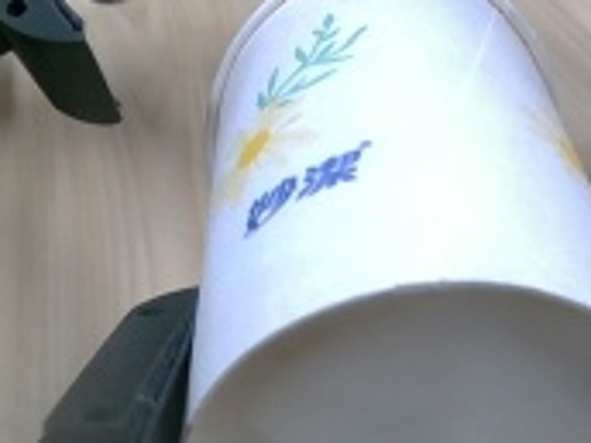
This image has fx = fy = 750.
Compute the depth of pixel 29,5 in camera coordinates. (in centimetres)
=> approximately 11.4 centimetres
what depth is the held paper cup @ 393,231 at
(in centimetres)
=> approximately 6.0 centimetres
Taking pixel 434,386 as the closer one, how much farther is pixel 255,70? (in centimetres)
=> approximately 3.9 centimetres
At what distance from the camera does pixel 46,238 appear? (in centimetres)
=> approximately 24.1 centimetres
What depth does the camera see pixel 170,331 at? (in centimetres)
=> approximately 7.8 centimetres
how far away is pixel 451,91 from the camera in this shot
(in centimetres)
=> approximately 8.0 centimetres
